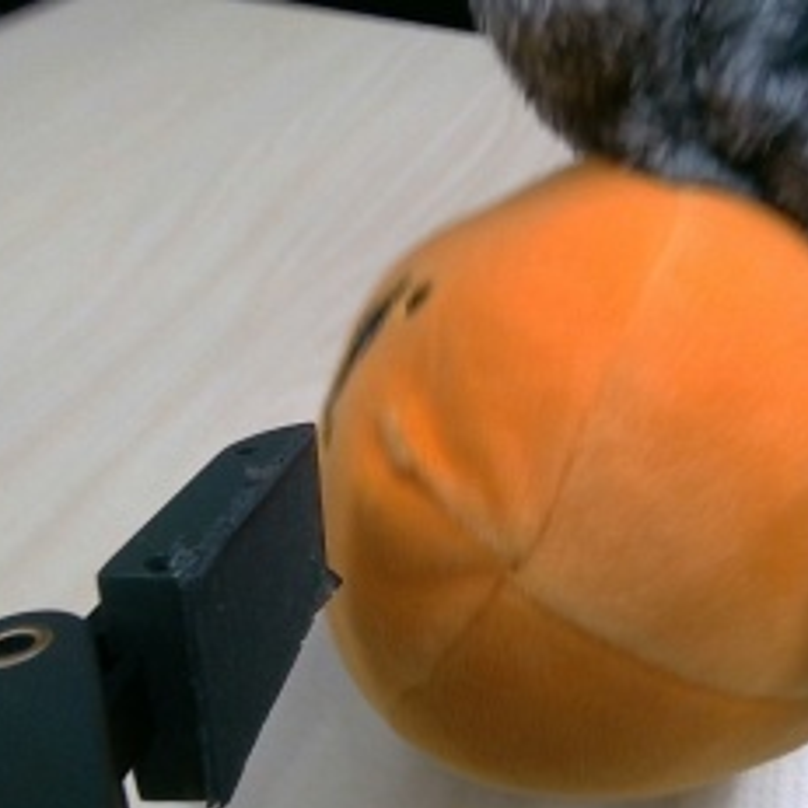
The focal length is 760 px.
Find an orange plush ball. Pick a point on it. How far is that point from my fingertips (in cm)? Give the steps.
Where the fingertips would meet: pixel (586, 470), depth ≈ 11.4 cm
Orange plush ball: pixel (620, 376), depth ≈ 10.0 cm
Forward = object depth - fingertip depth = 10.0 - 11.4 = -1.4 cm
Right of the fingertips ≈ 0.3 cm
Down from the fingertips ≈ -1.3 cm
Total distance = √(forward² + right² + down²) = √((-1.4)² + 0.3² + (-1.3)²) = 1.9 cm
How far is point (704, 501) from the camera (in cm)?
10.3
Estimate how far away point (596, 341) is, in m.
0.101
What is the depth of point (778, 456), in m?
0.097
